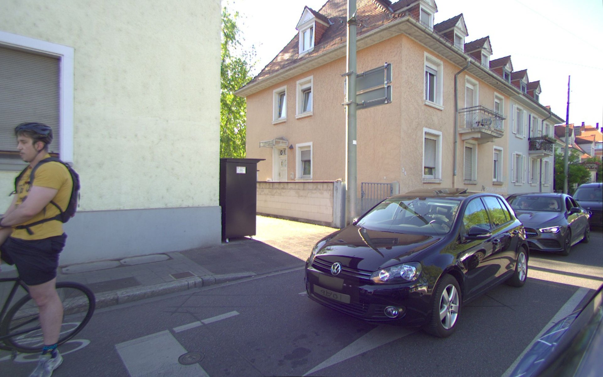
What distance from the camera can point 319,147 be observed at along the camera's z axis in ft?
51.2

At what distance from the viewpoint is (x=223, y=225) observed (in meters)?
7.45

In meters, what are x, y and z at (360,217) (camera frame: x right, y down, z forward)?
(0.95, 0.47, 4.70)

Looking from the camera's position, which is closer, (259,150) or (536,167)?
(259,150)

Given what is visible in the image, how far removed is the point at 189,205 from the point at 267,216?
6.11m

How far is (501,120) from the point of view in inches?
642

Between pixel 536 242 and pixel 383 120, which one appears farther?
pixel 383 120

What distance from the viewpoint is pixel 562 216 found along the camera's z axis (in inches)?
287

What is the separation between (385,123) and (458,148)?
4.82 m

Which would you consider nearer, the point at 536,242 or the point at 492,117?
the point at 536,242

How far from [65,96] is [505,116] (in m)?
19.0

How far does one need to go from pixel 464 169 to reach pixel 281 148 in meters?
9.91

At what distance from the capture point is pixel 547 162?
85.4 ft

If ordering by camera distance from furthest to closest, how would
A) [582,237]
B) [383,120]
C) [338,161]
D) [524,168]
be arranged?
1. [524,168]
2. [338,161]
3. [383,120]
4. [582,237]

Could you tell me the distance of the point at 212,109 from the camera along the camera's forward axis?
7105 millimetres

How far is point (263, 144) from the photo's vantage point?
58.2 ft

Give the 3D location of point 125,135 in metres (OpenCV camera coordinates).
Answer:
(-3.29, -0.90, 5.97)

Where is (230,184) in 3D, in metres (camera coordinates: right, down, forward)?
(-1.60, 0.00, 7.45)

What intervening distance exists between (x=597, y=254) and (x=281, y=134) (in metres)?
14.1

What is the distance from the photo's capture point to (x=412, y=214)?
5.27 meters

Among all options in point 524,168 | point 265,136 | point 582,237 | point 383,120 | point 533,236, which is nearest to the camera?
point 533,236

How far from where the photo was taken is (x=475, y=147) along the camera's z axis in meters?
17.0

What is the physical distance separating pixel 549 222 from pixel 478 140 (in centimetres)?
1106
